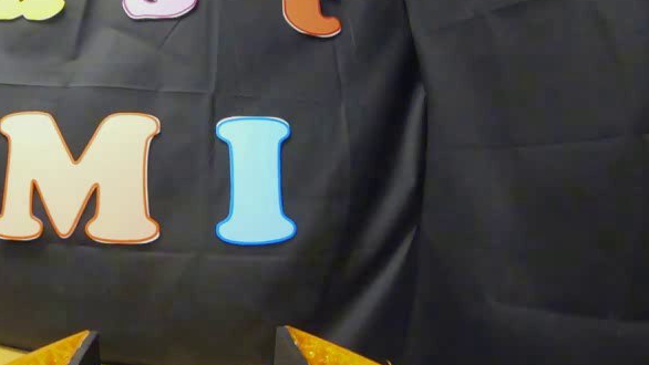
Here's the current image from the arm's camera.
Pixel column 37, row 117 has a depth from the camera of 540 mm.
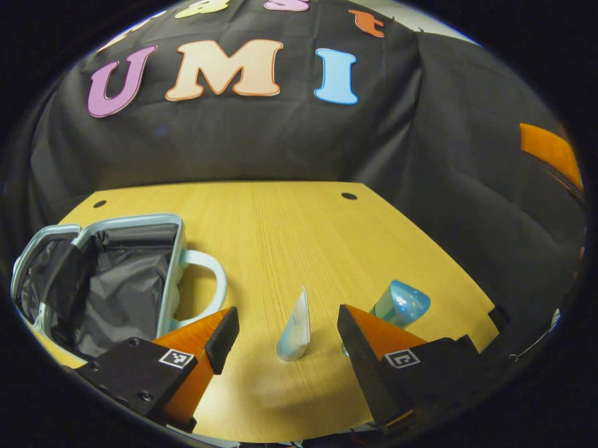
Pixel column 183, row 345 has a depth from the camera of 72 mm.
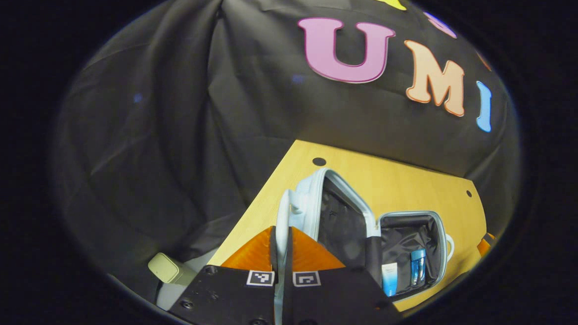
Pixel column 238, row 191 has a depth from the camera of 871 mm.
